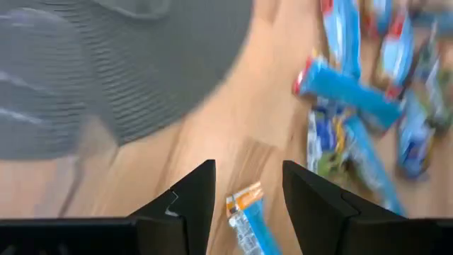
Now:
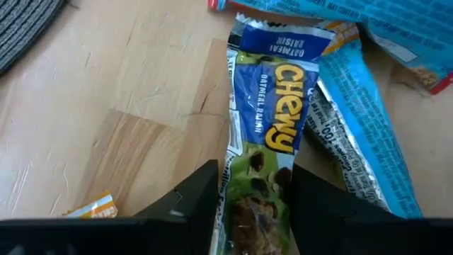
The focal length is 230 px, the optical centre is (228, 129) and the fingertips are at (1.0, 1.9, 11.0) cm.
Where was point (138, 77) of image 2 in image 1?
[259, 121]
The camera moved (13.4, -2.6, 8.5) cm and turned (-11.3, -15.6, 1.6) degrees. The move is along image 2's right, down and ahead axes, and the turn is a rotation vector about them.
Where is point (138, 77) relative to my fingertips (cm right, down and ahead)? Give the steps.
In image 1: (259, 121)
Lens distortion: small
Corrected for the turn = (259, 121) rotated by (11.3, 15.6, -1.6) degrees = (328, 70)
Shift in x = 328 - 138 = 190 px
Pixels from centre = 328 - 228 = 100 px
Depth = (focal length · move right - pixels from centre · move ahead) / shift = (230 · 13.4 - 100 · 8.5) / 190 = (3082 - 850) / 190 = 2232 / 190 = 11.7 cm
Right of the camera = (x - centre x) · depth / focal length = (138 - 228) · 11.7 / 230 = -4.6 cm
Down from the camera = (y - centre y) · depth / focal length = (77 - 129) · 11.7 / 230 = -2.6 cm
Offset = (right, down, depth) - fingertips = (-4.6, -2.6, 11.7) - (1.0, 1.9, 11.0) = (-5.6, -4.5, 0.7) cm
Would the fingertips close on that exact spot? no
